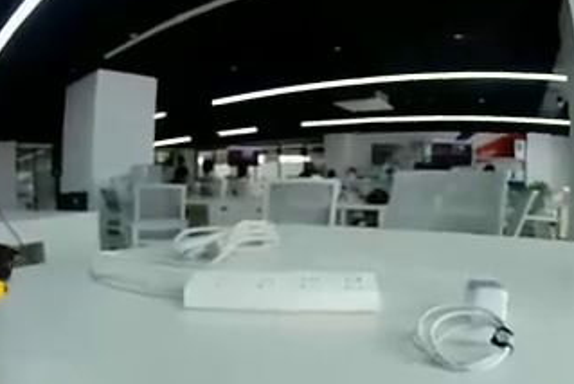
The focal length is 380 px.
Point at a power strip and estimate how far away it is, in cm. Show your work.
Position in the image: (213, 289)
Endpoints: (184, 292), (378, 292)
Size in pixels = 378 - 184 = 194 px
Physical size ≈ 20.3 cm
Depth = focal length * physical size / size in pixels = 380 * 20.3 / 194 = 39.8 cm
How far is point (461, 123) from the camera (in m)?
4.360
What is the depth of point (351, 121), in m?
4.770
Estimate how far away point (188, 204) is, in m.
3.560
